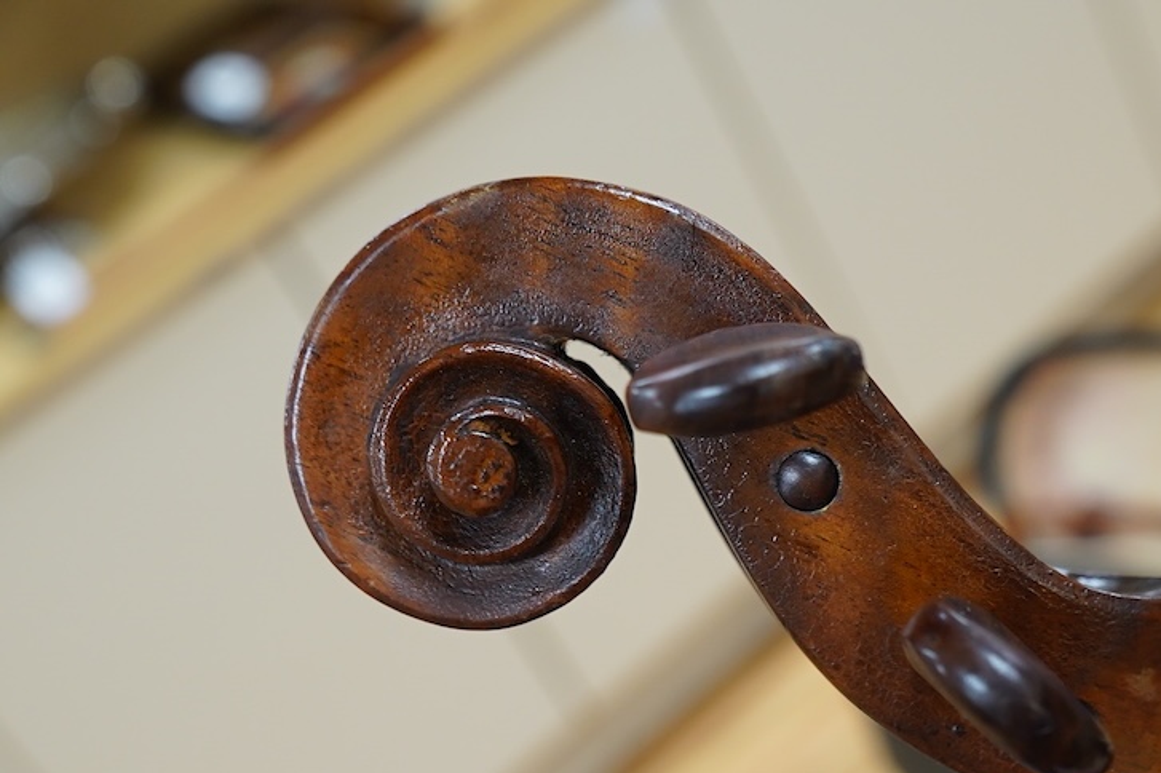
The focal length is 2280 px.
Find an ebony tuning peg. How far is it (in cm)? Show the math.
Pixel: (741, 380)
Edge pixels: (626, 400), (859, 355)
Size in pixels = sqrt((859 - 626)^2 + (400 - 355)^2) = 237 px
Physical size ≈ 2.4 cm
Distance = focal length * physical size / size in pixels = 2280 * 2.4 / 237 = 23.1 cm
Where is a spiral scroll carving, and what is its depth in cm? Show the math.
Pixel: (497, 390)
Edge pixels: (339, 567), (665, 203)
Size in pixels = sqrt((665 - 339)^2 + (567 - 203)^2) = 489 px
Physical size ≈ 5.5 cm
Distance = focal length * physical size / size in pixels = 2280 * 5.5 / 489 = 25.6 cm
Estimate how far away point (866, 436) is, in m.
0.28
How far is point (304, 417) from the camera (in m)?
0.26
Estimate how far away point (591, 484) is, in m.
0.26
